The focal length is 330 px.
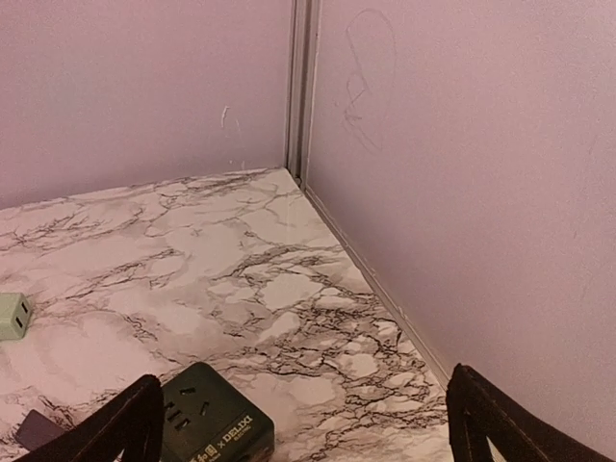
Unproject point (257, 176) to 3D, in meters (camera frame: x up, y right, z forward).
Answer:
(0.077, -0.063, 0.487)

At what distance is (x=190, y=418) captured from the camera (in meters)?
0.138

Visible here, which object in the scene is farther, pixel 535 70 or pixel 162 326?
pixel 162 326

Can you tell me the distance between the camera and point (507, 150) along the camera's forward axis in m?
0.183

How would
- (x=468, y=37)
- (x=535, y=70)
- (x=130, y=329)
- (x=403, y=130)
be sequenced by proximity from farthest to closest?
(x=403, y=130) > (x=130, y=329) > (x=468, y=37) > (x=535, y=70)

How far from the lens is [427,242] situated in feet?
0.897

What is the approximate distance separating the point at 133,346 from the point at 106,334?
3.0cm

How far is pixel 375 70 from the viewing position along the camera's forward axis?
309mm

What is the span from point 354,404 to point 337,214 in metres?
0.273

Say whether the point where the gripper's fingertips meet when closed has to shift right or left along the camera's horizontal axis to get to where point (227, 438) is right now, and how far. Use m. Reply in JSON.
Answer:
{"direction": "left", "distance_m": 0.035}

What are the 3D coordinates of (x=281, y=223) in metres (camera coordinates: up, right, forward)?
(0.005, -0.022, 0.389)

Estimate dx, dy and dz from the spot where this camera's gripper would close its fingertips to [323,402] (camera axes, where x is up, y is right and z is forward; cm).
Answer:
(-6.9, 1.5, 11.4)

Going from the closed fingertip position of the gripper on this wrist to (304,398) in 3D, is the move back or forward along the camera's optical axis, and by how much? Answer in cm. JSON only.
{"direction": "forward", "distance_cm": 11.6}

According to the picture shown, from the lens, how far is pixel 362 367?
0.767ft

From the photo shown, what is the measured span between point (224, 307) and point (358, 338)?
116 millimetres

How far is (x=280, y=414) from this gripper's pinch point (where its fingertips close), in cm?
12.8

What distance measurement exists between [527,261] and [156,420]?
8.50 inches

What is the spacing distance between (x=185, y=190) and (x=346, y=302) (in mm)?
282

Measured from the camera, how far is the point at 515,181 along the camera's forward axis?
0.181 m

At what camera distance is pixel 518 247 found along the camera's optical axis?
0.605 feet

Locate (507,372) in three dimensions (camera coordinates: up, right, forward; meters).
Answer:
(-0.103, 0.147, 0.188)

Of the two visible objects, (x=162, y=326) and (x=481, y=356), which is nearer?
(x=481, y=356)

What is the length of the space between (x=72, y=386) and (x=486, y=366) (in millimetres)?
312

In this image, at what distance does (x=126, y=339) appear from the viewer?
0.235m

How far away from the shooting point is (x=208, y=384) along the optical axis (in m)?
0.156

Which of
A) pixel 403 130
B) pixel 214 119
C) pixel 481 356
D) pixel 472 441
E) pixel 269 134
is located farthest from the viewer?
pixel 269 134

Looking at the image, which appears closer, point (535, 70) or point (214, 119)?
point (535, 70)
